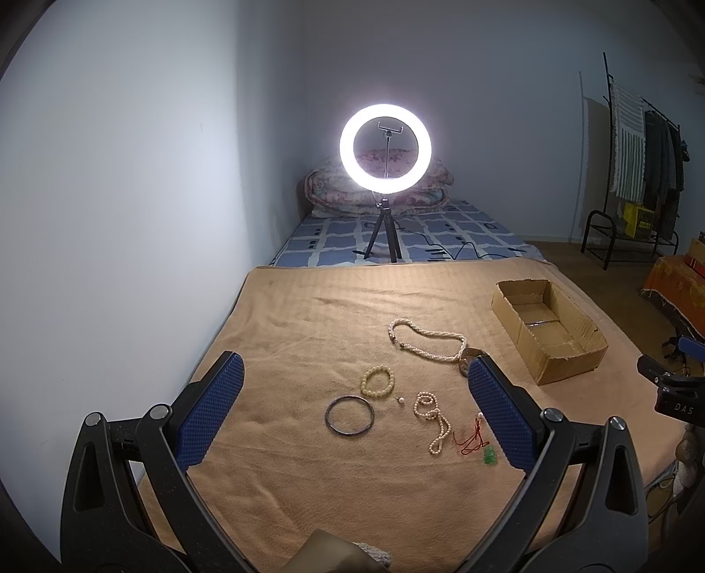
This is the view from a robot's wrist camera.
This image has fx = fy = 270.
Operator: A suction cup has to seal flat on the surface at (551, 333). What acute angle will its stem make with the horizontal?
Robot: 90 deg.
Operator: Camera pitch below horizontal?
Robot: 29 deg.
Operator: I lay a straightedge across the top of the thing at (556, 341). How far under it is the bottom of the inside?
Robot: 5.8 centimeters.
